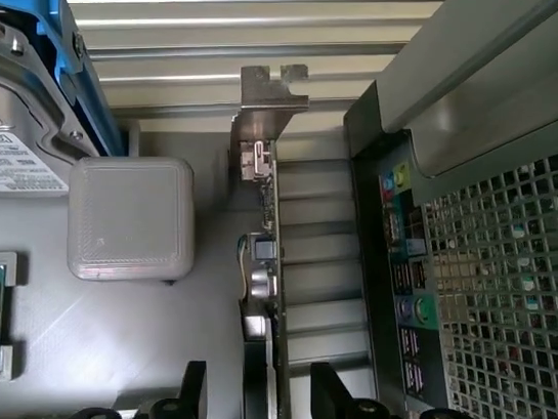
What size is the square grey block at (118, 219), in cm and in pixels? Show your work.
True size ≈ 2.8 cm
Opposite edges: (69, 219), (194, 219)
Size in the image = 194 − 69 = 125 px
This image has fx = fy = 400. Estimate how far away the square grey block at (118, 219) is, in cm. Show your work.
Distance from the camera = focal length × true size / size in the image = 400 × 2.8 / 125 = 9.0 cm
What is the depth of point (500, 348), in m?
0.15
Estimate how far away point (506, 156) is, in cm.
14.3
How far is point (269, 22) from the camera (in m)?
0.27
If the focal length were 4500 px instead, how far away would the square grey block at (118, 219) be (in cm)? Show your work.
Distance from the camera = focal length × true size / size in the image = 4500 × 2.8 / 125 = 100.8 cm
